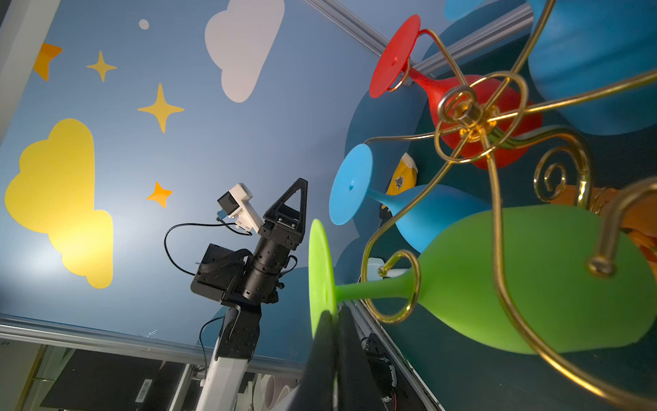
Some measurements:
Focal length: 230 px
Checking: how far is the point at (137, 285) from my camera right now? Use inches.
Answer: The camera is 24.6 in from the point at (137, 285).
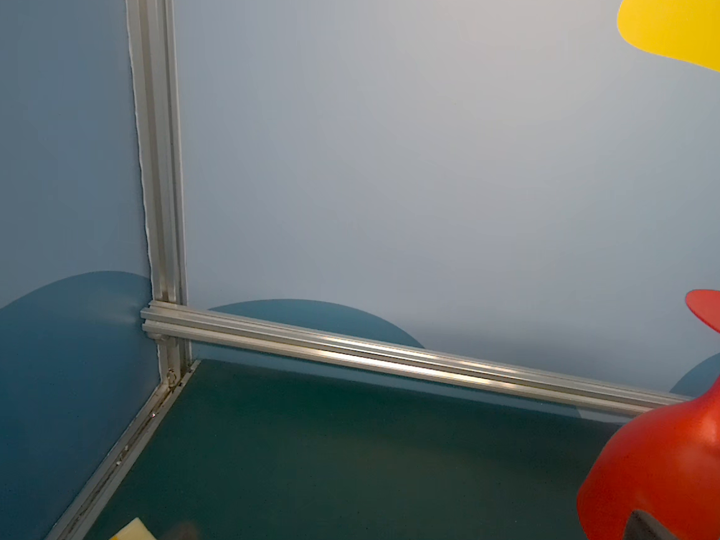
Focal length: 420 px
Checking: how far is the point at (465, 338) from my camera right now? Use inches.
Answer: The camera is 23.5 in from the point at (465, 338).
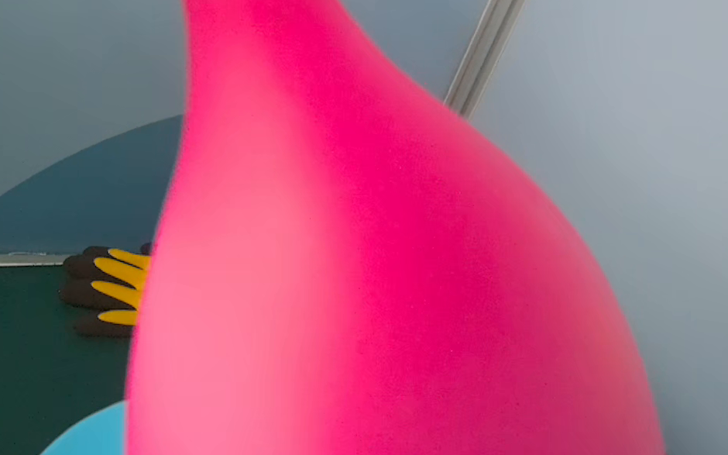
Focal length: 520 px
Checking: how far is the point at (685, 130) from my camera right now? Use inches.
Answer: The camera is 18.6 in from the point at (685, 130).
